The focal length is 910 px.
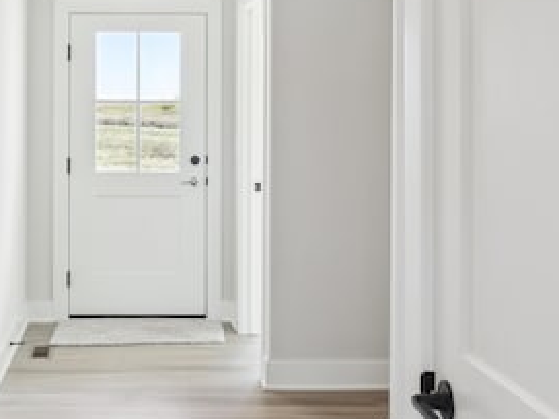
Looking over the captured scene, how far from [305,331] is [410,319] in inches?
120

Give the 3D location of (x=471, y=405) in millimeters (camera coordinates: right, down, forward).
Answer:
(279, 289, 1434)

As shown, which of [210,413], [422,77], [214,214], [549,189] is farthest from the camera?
[214,214]

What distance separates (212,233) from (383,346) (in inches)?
67.3

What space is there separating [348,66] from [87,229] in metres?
2.26

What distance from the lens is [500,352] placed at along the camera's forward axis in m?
1.35

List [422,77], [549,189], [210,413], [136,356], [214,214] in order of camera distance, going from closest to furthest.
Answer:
[549,189]
[422,77]
[210,413]
[136,356]
[214,214]

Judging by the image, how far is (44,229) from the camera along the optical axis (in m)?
5.91

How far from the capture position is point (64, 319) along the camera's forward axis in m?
5.91

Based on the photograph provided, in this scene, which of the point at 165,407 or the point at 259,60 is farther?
the point at 259,60

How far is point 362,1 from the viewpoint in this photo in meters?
4.58

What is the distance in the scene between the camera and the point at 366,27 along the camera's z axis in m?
4.60

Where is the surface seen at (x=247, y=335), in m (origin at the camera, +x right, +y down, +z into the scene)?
(-0.21, 0.78, 5.70)

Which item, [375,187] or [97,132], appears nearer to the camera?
[375,187]

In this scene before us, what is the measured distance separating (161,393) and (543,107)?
11.4 ft

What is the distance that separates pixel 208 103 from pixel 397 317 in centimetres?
291

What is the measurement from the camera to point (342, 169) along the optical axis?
4659 mm

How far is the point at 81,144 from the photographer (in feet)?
19.3

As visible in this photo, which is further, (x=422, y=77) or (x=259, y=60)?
(x=259, y=60)

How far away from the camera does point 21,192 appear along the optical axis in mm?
5535

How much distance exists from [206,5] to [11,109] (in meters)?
1.57

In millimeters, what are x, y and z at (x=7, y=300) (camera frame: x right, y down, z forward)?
(-1498, 511, 4910)

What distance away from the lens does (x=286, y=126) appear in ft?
15.0
